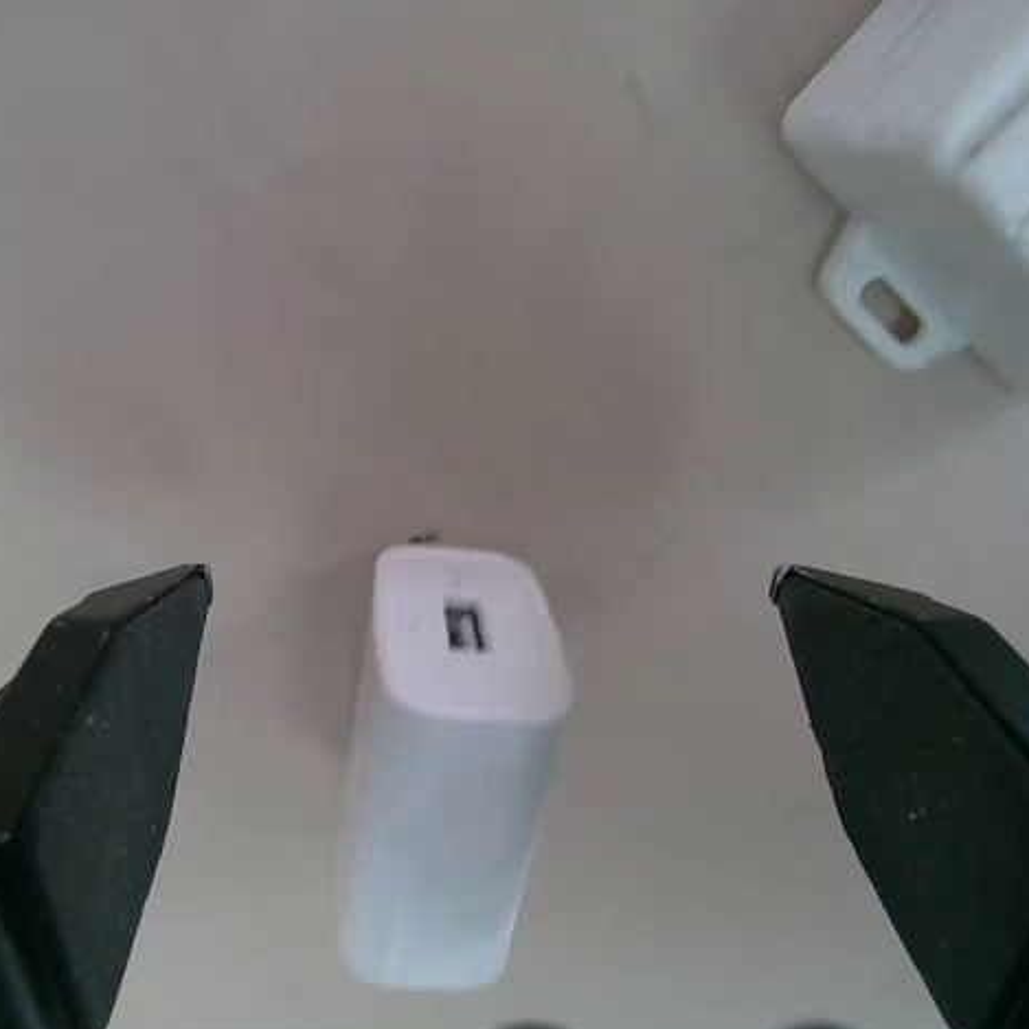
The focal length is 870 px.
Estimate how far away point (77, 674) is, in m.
0.069
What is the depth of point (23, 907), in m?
0.060
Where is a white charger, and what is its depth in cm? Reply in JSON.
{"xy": [464, 685], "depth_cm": 10.1}
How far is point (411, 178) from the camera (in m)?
0.100
